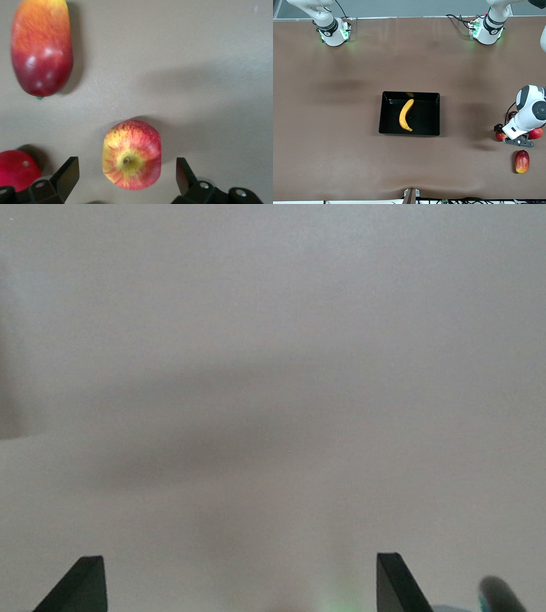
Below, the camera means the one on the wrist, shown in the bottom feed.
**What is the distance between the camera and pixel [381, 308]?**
Around 59.7 cm

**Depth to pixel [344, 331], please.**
Around 60.7 cm

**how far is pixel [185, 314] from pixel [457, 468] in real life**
Around 43.3 cm

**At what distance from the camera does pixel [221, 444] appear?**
Around 65.5 cm

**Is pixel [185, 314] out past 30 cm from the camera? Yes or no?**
Yes

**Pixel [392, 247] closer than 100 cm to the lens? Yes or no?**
Yes

